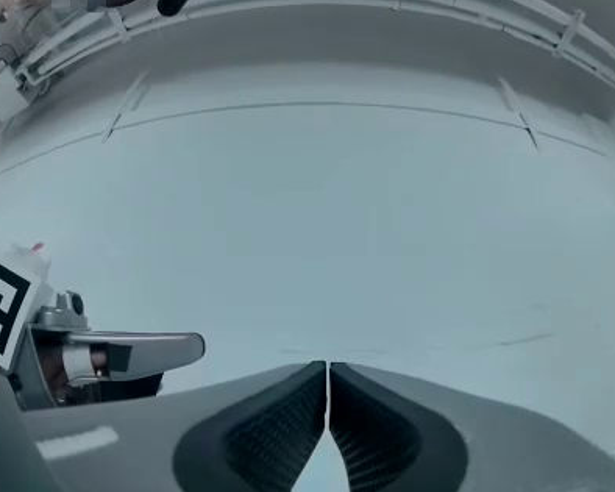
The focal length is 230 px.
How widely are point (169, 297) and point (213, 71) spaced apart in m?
1.41

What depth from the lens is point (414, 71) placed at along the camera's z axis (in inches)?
45.53

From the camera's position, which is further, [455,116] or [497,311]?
[455,116]

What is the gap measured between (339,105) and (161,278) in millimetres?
1048

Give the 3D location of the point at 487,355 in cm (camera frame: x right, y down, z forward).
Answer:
(56.5, 34.7, 58.2)

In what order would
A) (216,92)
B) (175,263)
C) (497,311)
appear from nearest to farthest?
1. (497,311)
2. (175,263)
3. (216,92)

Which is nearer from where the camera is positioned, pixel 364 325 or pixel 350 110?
pixel 364 325

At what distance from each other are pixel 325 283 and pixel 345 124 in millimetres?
702

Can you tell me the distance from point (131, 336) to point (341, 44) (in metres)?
1.84

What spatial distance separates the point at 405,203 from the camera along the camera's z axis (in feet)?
2.64

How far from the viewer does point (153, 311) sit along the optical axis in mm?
742

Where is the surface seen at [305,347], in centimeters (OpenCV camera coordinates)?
(-1.0, 30.1, 66.6)

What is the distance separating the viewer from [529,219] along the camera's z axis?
0.73 meters

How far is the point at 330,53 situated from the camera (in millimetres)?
1249

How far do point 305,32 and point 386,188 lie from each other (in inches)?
58.11

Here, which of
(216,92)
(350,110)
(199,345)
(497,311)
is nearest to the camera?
(199,345)

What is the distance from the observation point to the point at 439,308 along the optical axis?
2.166 ft

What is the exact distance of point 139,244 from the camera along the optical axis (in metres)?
0.84

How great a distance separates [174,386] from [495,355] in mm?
1044

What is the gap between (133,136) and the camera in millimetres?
1077

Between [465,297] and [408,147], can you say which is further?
[408,147]

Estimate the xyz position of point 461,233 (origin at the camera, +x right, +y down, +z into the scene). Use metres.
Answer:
(0.547, -0.047, 0.741)

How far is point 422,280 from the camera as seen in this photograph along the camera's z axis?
0.70 metres
